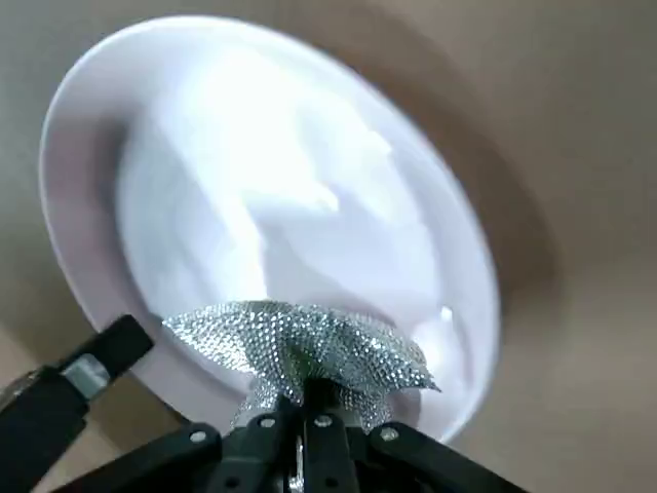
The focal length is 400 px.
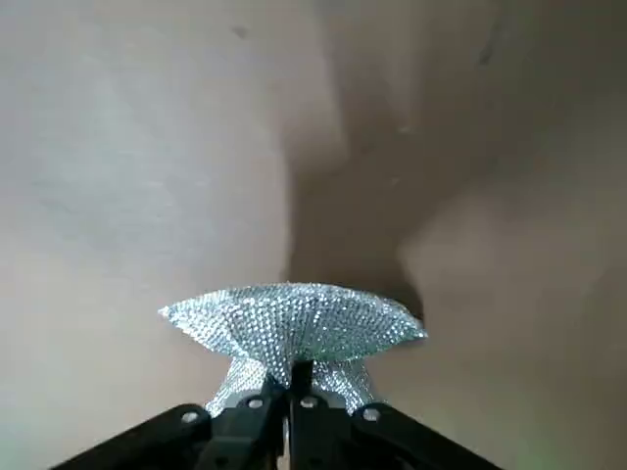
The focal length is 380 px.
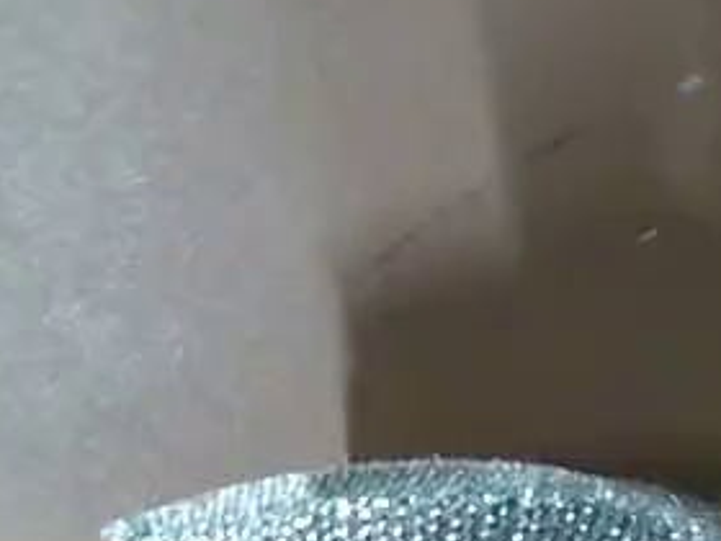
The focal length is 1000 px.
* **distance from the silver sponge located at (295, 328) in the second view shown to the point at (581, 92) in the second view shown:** 131 mm.
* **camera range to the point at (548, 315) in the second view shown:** 193 mm.
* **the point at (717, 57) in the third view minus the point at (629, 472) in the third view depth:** -33 mm.
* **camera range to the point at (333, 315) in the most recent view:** 146 mm.
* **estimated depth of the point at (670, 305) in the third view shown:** 134 mm.
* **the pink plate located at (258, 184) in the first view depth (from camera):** 143 mm.
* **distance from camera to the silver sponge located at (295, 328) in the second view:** 132 mm.
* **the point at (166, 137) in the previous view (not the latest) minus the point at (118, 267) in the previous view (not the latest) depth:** -41 mm.
